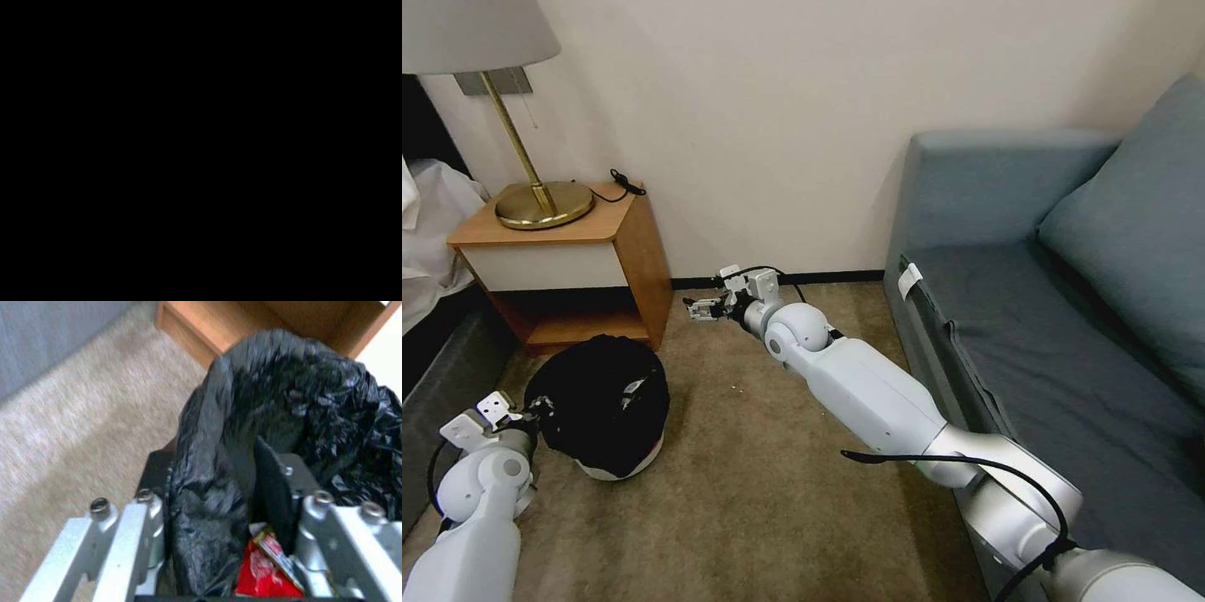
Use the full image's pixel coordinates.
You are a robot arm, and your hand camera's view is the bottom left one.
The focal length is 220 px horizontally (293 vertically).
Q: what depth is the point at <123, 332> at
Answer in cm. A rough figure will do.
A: 52 centimeters
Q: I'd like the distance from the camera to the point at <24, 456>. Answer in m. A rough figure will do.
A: 0.34 meters
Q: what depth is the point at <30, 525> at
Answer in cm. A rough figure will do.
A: 31 centimeters
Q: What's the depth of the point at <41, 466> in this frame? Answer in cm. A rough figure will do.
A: 34 centimeters
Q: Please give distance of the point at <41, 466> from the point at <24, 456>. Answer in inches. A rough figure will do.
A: 1 inch
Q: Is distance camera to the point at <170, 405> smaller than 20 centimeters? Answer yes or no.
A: no
